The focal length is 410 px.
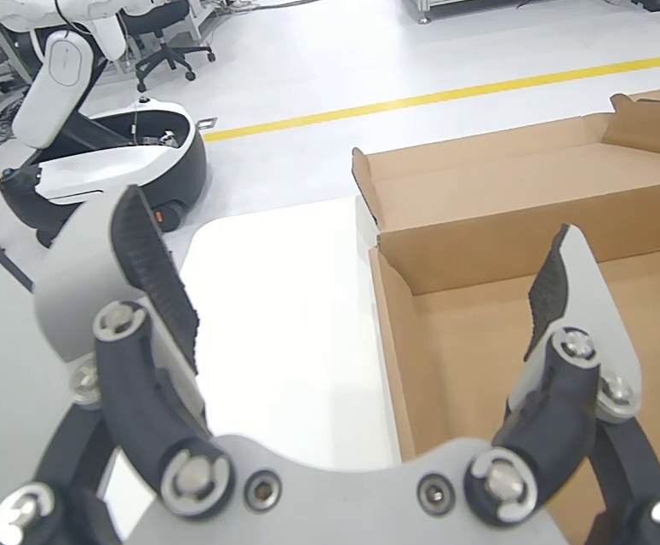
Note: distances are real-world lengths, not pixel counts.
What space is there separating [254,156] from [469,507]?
193.1 centimetres

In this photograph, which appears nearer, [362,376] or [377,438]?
[377,438]

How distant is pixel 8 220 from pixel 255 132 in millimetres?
1239

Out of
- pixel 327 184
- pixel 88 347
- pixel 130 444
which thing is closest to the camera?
pixel 130 444

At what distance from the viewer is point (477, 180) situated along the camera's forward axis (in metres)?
0.424

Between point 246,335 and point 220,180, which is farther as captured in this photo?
point 220,180

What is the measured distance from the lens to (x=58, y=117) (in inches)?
54.08

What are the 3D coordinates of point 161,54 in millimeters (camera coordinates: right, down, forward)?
(-1203, -1532, 2708)

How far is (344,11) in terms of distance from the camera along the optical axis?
2.975 m

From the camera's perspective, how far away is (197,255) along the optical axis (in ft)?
1.525

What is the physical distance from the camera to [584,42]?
200.4 centimetres

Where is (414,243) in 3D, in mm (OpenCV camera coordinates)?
(70, -24, 339)

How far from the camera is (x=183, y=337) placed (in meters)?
0.108

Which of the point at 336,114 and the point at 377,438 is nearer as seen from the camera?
the point at 377,438

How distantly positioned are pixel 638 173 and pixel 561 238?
1.082ft

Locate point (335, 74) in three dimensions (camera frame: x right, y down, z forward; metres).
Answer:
(0.033, -1.164, 2.274)

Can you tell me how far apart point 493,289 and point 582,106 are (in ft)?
5.826

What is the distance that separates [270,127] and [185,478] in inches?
83.57

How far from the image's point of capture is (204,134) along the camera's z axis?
6.873ft

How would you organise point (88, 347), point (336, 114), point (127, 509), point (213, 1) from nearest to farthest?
point (88, 347) < point (127, 509) < point (336, 114) < point (213, 1)

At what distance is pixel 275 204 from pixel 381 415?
136.5 centimetres

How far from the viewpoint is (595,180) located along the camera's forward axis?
0.351 metres

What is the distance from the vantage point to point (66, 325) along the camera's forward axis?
92mm
